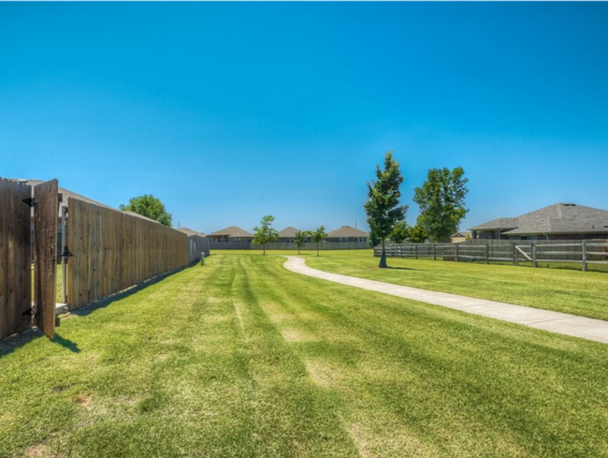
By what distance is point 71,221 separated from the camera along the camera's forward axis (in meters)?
6.73

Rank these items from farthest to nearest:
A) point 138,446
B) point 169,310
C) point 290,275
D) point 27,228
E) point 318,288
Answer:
point 290,275
point 318,288
point 169,310
point 27,228
point 138,446

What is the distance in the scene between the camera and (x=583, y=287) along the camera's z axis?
10180 mm

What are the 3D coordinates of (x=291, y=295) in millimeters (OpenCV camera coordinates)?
(-348, 1829, 9328)

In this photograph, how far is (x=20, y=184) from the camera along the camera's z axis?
517cm

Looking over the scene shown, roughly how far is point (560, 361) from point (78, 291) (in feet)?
26.5

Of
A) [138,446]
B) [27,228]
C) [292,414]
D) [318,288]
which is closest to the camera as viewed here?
[138,446]

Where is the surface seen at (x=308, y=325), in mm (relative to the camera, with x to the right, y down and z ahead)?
(73, 1669, 5867)

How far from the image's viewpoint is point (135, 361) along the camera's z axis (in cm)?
399

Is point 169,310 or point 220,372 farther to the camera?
point 169,310

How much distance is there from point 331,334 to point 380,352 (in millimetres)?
1025

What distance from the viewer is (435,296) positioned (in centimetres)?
898

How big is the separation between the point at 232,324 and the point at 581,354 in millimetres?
4991

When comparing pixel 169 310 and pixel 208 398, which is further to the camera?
pixel 169 310

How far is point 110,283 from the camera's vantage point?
28.0 ft

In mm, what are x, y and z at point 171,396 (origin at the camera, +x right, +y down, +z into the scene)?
(-1226, 1550, 3137)

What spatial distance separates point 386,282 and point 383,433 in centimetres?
1015

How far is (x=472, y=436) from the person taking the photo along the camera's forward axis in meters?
2.57

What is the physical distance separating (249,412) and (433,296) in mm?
7253

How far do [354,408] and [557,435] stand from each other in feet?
5.02

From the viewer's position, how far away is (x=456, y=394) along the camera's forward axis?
3221mm

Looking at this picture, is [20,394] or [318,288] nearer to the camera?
[20,394]

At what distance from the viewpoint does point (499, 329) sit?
18.1 ft
